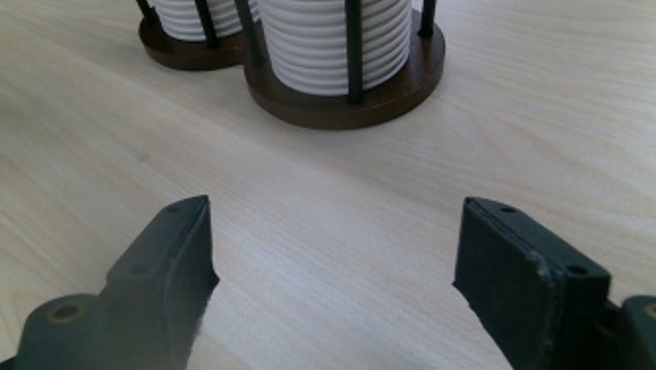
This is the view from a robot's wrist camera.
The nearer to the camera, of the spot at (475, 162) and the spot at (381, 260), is the spot at (381, 260).
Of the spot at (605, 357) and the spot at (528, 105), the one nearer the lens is the spot at (605, 357).
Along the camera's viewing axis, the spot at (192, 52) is 25.0 cm out.
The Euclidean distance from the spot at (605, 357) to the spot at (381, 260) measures 9.5 cm.
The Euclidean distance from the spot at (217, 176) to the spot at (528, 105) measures 14.9 cm.
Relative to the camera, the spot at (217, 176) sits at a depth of 19.7 cm.
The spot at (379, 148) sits 19.9 cm from the camera.
